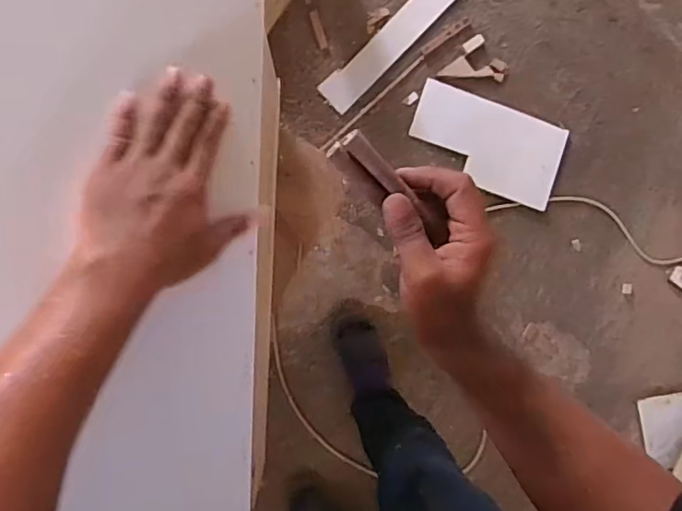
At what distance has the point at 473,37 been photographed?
4.632 ft

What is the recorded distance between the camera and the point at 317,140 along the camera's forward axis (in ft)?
4.670

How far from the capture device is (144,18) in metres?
0.466

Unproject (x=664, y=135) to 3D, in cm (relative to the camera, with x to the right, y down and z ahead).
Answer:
(85.5, -31.8, 142.8)

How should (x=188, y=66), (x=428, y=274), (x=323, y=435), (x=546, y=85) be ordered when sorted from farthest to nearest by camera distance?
(x=546, y=85) → (x=323, y=435) → (x=188, y=66) → (x=428, y=274)

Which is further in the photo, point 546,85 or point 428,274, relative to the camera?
point 546,85

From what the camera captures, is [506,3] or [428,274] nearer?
[428,274]

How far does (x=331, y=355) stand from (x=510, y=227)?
1.857 ft

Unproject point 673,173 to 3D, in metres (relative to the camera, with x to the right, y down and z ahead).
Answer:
(0.866, -0.213, 1.411)

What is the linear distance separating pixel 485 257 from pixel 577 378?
45.31 inches

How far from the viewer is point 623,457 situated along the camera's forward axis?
38.3 cm

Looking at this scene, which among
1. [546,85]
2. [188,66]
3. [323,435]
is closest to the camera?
[188,66]

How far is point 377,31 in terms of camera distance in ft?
4.631

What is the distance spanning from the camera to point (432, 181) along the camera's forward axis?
38.2 centimetres

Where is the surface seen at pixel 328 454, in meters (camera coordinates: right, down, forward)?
(-0.029, 0.469, 1.316)

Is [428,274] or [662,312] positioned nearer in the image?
[428,274]

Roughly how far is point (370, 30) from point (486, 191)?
51.1cm

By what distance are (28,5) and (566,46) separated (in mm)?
1456

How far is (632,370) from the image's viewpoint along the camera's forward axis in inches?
53.61

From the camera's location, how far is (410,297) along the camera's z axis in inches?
15.27

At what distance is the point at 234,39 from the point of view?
49.7cm

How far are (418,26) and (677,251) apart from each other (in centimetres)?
88.1

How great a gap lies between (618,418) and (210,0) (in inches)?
52.85
